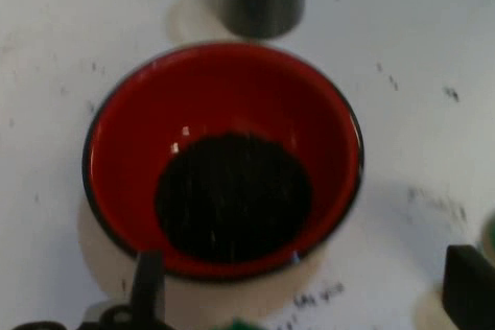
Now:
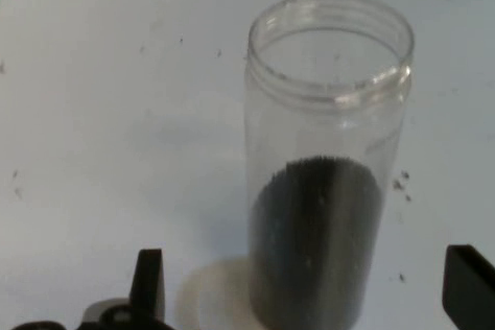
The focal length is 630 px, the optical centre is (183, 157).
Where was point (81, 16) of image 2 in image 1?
out of view
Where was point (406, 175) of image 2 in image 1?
out of view
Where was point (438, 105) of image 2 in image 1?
out of view
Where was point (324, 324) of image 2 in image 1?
[270, 21]
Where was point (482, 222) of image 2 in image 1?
out of view
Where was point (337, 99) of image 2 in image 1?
out of view
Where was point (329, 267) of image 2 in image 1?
out of view
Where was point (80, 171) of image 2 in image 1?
out of view
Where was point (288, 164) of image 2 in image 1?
out of view
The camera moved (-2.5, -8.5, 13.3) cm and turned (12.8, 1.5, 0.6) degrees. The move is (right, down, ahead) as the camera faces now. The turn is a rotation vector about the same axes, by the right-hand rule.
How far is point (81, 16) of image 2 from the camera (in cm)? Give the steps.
Same point in image 1: out of view, so can't triangulate
Estimated depth: about 61.9 cm
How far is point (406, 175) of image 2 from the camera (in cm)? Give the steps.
Same point in image 1: out of view, so can't triangulate
Estimated depth: about 43.4 cm
